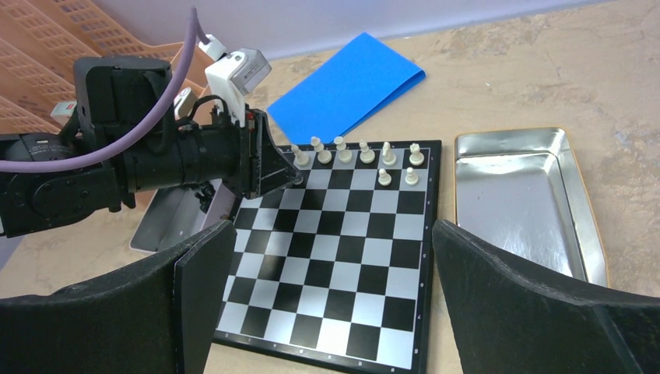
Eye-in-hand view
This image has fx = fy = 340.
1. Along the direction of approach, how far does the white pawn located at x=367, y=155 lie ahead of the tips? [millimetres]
about 235 millimetres
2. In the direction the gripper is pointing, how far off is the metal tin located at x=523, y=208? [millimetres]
about 135 millimetres
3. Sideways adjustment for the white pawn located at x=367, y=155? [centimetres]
4.3 centimetres to the right
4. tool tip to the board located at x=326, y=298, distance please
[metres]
about 0.242 metres
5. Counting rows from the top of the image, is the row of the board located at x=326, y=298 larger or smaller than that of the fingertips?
larger
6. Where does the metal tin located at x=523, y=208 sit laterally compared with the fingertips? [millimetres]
207 millimetres to the right
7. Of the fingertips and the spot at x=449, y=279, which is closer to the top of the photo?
the fingertips
